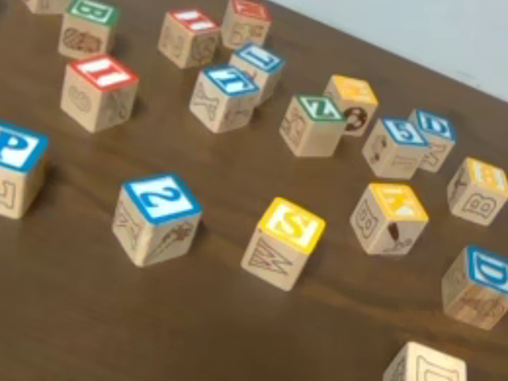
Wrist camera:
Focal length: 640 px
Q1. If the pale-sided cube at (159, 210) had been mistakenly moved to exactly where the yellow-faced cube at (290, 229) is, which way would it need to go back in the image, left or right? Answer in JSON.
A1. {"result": "left"}

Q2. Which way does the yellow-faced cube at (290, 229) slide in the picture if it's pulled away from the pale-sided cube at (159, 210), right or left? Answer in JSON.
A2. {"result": "right"}

